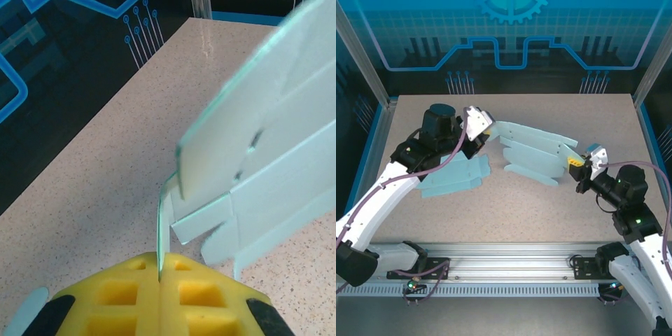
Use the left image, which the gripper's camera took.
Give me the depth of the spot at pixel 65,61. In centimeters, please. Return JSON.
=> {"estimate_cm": 53.8}
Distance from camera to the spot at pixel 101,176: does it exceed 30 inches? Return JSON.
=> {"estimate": false}
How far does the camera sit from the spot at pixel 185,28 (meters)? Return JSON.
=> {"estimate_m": 0.764}
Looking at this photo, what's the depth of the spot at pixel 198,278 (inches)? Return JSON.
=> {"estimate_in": 2.8}
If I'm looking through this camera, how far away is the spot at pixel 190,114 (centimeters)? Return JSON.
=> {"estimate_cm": 57.2}
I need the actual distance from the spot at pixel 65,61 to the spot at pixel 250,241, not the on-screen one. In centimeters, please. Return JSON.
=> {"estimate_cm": 47.8}
